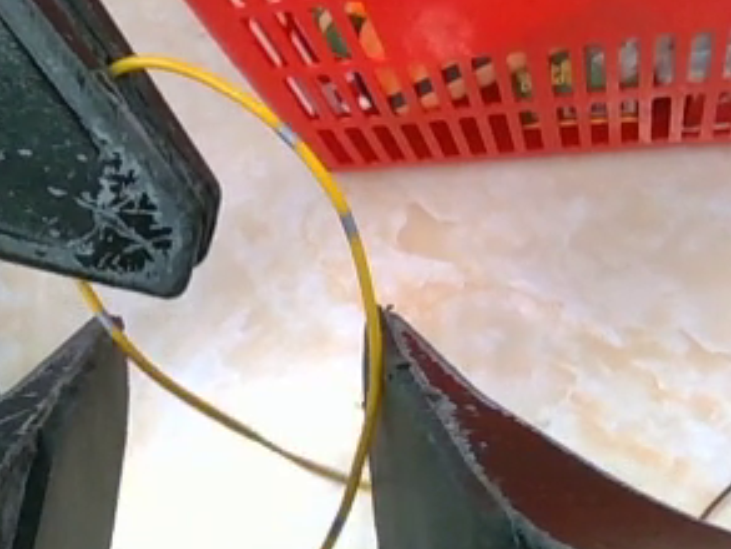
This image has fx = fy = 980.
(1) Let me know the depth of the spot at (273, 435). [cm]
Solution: Close to 49.2 cm.
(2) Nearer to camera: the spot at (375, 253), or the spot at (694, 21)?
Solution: Looks like the spot at (694, 21).
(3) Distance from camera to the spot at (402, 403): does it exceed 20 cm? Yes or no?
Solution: No
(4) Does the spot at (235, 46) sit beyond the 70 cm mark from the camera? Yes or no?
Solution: No
